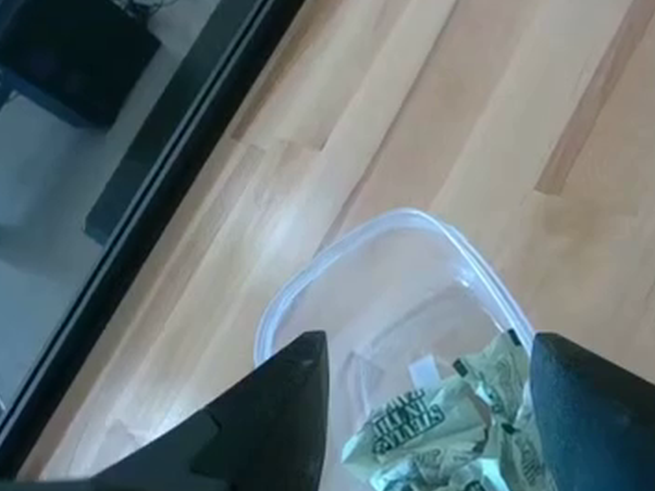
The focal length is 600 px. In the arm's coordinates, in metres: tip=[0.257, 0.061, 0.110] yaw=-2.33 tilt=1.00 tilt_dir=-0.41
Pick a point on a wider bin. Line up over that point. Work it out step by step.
Wider bin: pixel (356, 276)
Where the gripper would land: (571, 475)
Gap right in the image ≈ -0.082 m
Gap up in the image ≈ 0.096 m
Image right, in the arm's axes = (cos(yaw), sin(yaw)) = (cos(-2.33), sin(-2.33)) = (-0.688, -0.725)
Image up, in the arm's axes = (-sin(yaw), cos(yaw)) = (0.725, -0.688)
Move = gap right × image right + gap up × image up = -0.082 × (-0.688, -0.725) + 0.096 × (0.725, -0.688) = (0.126, -0.007) m
Target = tip + move = (0.257, 0.061) + (0.126, -0.007) = (0.383, 0.054) m
Distance to move = √(0.126² + (-0.007)²) = 0.126 m
Lined up before moving (within 0.02 m)? 0.126 ≥ 0.02, so no
